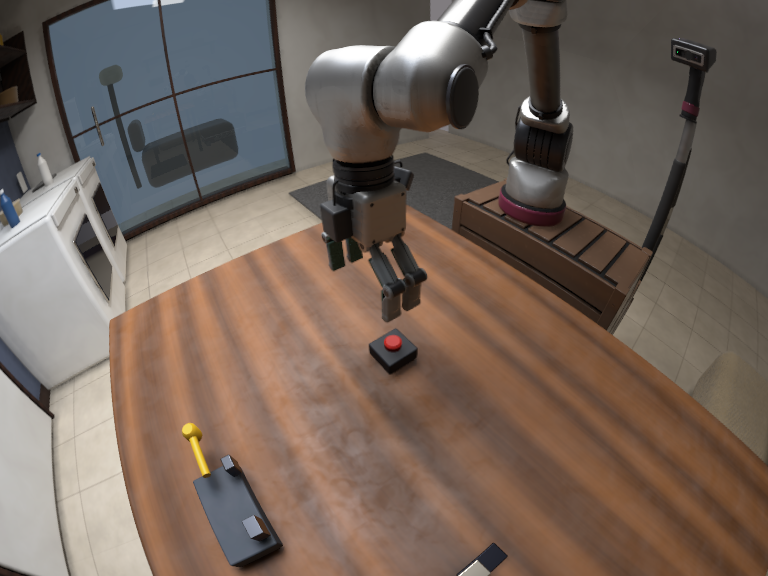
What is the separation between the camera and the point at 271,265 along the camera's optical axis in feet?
2.412

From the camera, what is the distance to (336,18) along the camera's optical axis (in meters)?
2.530

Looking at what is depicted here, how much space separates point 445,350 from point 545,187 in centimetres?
45.5

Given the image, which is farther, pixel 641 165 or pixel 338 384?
pixel 641 165

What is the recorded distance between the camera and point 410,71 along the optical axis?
0.670ft

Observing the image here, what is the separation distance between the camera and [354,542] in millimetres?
318

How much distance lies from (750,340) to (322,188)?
3.833m

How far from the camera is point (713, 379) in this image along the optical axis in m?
0.926

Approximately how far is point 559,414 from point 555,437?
0.041 meters

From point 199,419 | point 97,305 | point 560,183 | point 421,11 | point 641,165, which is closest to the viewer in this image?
point 199,419

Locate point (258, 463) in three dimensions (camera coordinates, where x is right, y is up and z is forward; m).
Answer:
(-0.175, -0.245, 0.395)

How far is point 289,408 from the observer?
465 millimetres

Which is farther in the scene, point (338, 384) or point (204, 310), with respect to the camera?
point (204, 310)

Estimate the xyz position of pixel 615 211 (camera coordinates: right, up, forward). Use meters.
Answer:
(2.265, 0.748, 2.633)

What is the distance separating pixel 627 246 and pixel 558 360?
1.434 feet

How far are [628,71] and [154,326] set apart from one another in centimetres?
382.8

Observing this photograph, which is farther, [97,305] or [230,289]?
[97,305]

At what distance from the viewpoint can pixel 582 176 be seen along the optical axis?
3.068 meters

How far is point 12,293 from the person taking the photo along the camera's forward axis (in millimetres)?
900

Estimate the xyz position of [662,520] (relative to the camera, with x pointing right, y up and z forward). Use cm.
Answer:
(40.1, -33.5, 26.9)

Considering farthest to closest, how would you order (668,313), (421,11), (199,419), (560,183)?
1. (421,11)
2. (668,313)
3. (560,183)
4. (199,419)

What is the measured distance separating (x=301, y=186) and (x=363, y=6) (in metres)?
2.097

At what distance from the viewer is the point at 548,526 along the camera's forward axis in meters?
0.310
